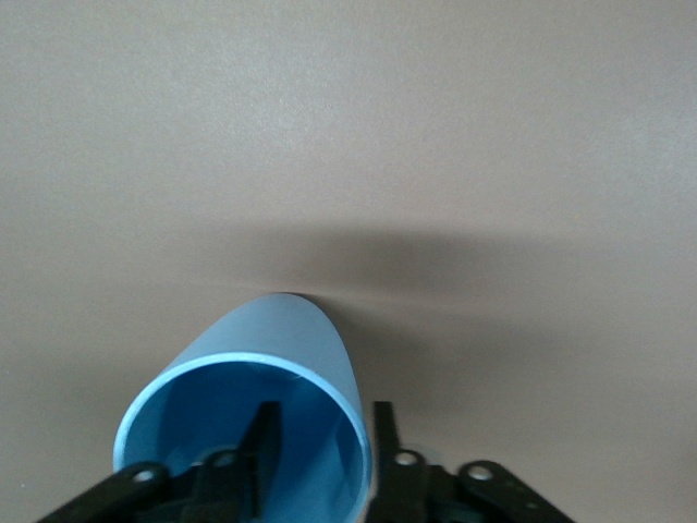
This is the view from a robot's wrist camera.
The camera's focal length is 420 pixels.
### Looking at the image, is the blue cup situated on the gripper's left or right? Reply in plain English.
Confirmed: left.

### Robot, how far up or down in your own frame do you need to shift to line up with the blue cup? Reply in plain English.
Around 3.9 cm up, I think.

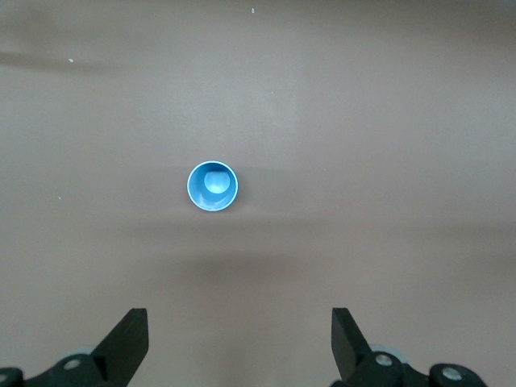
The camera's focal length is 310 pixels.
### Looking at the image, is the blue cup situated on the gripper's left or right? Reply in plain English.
Confirmed: left.

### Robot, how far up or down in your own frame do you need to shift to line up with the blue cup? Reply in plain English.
Around 4.6 cm up, I think.

